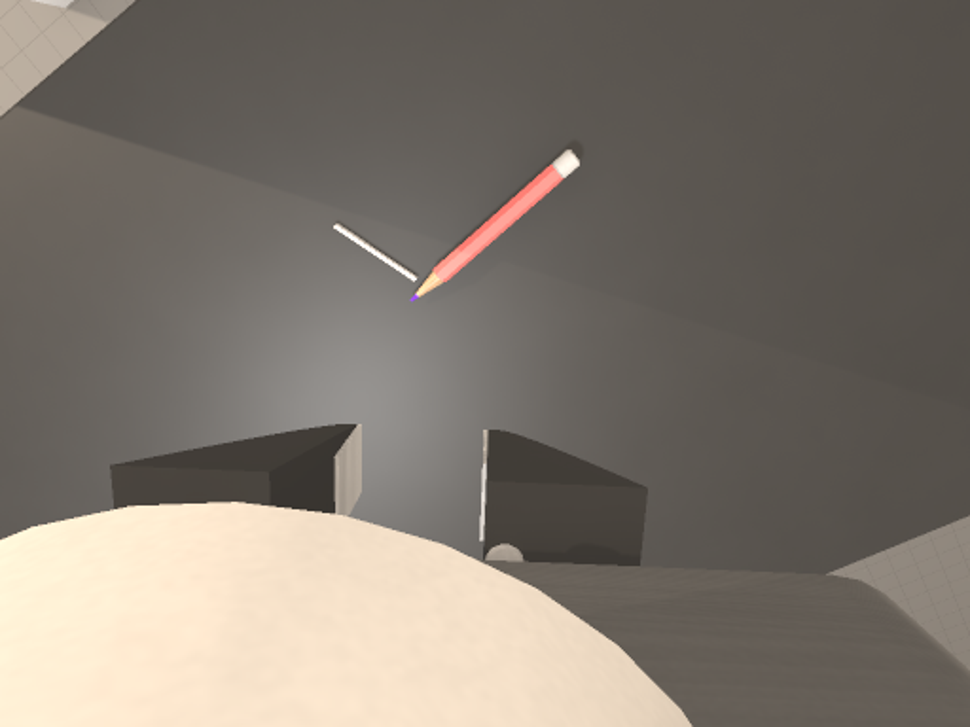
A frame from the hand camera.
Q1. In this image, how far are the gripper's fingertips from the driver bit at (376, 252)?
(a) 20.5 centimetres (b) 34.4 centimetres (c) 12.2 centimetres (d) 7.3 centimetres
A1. a

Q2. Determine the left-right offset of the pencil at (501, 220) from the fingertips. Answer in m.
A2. right by 0.020 metres

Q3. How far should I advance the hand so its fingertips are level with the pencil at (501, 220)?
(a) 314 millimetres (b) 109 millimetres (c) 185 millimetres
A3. c

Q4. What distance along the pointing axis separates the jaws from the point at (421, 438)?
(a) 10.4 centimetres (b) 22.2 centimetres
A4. b

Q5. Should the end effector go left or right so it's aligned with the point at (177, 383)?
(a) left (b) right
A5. a

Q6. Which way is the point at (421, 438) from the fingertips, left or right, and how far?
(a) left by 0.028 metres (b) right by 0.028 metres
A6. a

